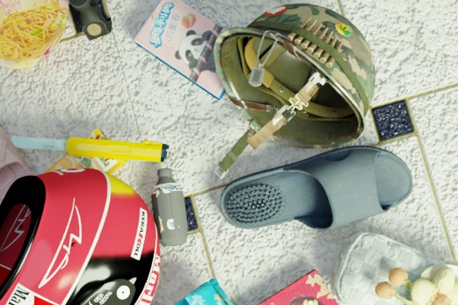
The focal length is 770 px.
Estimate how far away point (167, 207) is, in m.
1.077
